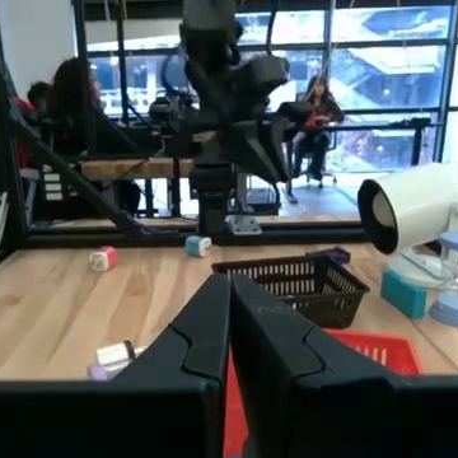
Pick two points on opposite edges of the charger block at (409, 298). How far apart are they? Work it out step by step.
Actual size ~ 5.8 cm
Opposite edges: (382, 283), (425, 308)
Apparent size = sqrt((425 - 382)**2 + (308 - 283)**2) = 50 px
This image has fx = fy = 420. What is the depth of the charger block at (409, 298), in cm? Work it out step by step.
Distance from the camera = focal length * actual size / apparent size = 420 * 5.8 / 50 = 48.7 cm
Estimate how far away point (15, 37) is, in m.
3.439
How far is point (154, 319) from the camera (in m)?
0.502
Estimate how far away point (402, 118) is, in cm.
392.4
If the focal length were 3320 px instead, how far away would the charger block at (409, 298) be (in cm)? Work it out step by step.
Distance from the camera = focal length * actual size / apparent size = 3320 * 5.8 / 50 = 385.1 cm
